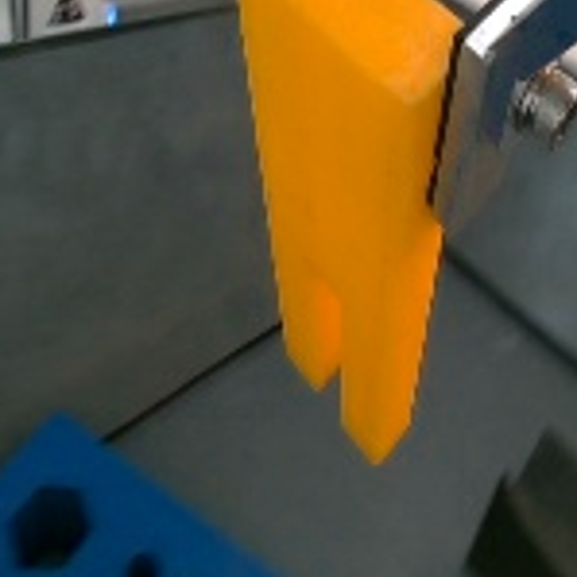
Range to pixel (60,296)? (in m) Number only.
0.422
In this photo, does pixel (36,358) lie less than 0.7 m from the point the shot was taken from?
Yes.
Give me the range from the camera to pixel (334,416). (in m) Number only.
0.490
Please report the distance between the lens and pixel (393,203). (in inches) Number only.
5.0
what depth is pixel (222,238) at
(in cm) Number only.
50.2
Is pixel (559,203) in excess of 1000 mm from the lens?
No.
